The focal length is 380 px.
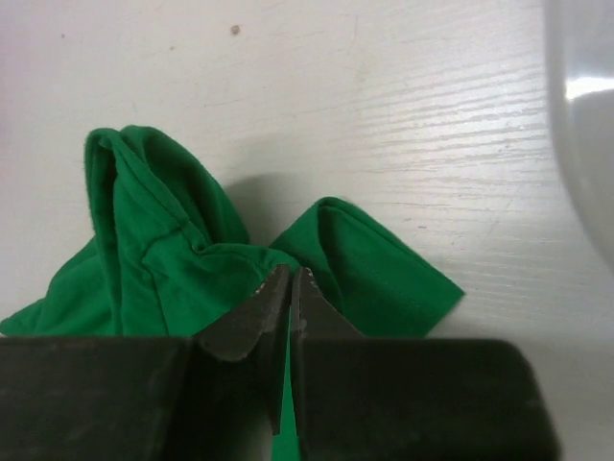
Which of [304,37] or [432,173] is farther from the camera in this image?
[304,37]

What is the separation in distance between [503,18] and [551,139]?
0.157 ft

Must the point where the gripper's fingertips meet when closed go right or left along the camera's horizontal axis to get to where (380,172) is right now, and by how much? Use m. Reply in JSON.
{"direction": "right", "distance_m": 0.039}

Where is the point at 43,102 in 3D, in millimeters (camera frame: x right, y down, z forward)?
(-251, -127, 353)

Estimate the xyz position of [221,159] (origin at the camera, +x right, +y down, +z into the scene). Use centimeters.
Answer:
(-5.1, -4.5, 22.1)

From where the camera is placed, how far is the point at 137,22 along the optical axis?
26.2 centimetres

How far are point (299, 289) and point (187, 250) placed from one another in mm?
57

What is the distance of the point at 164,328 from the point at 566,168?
0.619ft

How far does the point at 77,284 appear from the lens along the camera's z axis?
0.905 ft

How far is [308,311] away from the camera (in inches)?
3.86

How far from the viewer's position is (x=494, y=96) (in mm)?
138

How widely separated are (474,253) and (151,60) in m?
0.241

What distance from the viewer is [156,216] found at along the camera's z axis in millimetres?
149

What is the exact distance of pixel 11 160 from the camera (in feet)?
1.326

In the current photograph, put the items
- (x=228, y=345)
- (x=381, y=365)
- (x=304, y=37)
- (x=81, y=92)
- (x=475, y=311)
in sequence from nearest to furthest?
(x=381, y=365)
(x=228, y=345)
(x=475, y=311)
(x=304, y=37)
(x=81, y=92)

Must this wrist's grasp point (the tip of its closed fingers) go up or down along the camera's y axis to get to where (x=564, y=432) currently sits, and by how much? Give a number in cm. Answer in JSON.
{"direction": "down", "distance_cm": 5.3}

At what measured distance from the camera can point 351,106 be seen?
0.172 m

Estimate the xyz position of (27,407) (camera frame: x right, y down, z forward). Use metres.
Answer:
(-0.023, 0.014, 0.031)

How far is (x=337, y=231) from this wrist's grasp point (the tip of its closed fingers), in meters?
0.036

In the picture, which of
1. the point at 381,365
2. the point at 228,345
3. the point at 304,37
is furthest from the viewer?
the point at 304,37

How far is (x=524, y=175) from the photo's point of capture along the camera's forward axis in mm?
134

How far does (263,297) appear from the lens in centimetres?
11.0

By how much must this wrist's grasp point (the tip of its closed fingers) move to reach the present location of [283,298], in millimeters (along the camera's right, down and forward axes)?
(-1, 2, -37)

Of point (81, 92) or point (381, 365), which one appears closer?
point (381, 365)

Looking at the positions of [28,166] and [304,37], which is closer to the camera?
[304,37]

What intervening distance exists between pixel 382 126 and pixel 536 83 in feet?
0.193

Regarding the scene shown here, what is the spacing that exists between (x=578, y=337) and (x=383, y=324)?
0.071m
